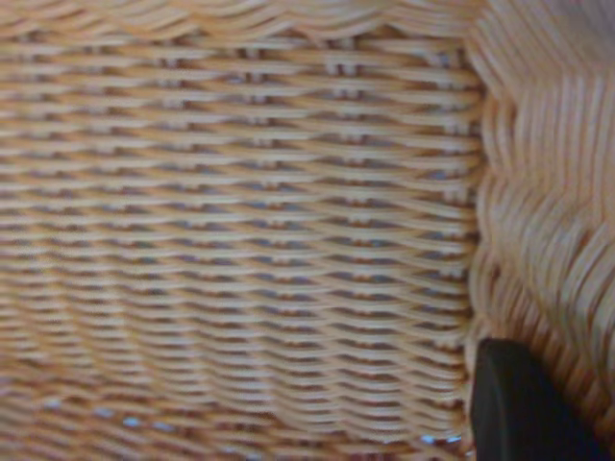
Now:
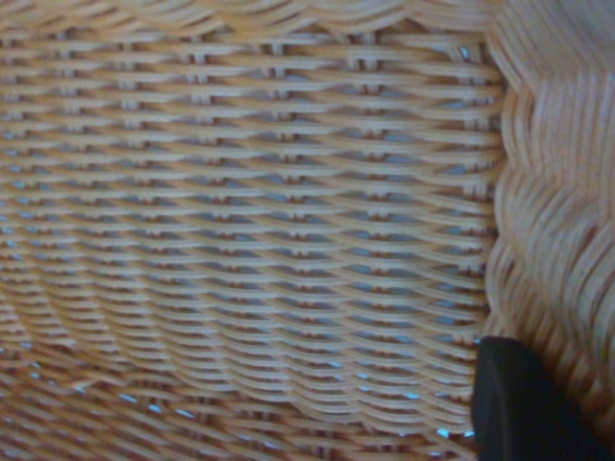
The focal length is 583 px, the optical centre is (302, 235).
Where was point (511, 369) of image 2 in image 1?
on the gripper
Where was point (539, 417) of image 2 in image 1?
on the gripper
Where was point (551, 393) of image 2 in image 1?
on the gripper
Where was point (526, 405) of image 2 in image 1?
on the gripper
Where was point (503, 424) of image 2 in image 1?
on the gripper
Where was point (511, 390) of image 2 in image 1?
on the gripper
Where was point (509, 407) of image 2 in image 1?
on the gripper
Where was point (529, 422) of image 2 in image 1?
on the gripper
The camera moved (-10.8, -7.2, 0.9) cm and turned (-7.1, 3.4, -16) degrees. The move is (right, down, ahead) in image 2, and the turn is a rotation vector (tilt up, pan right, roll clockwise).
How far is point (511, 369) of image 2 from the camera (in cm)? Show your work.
Match in image 1: it moves with the camera, so can't triangulate
Depth by eye ≈ 10.8 cm
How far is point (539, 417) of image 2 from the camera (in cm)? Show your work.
Match in image 1: it moves with the camera, so can't triangulate
Depth by eye ≈ 9.3 cm
